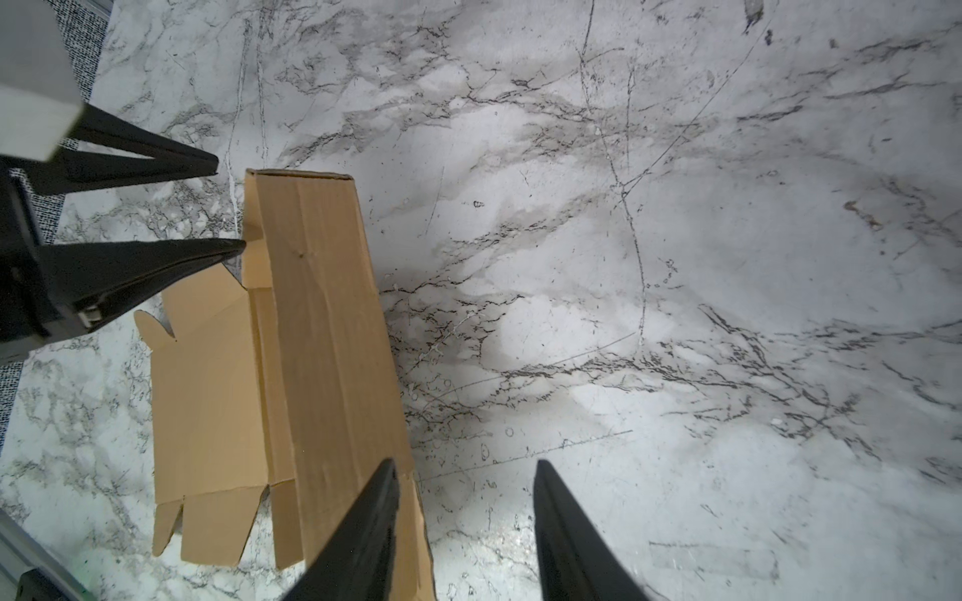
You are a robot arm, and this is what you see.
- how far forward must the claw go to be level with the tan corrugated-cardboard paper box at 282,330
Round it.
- The tan corrugated-cardboard paper box at 282,330: 6 centimetres.
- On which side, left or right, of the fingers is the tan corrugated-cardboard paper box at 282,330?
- Left!
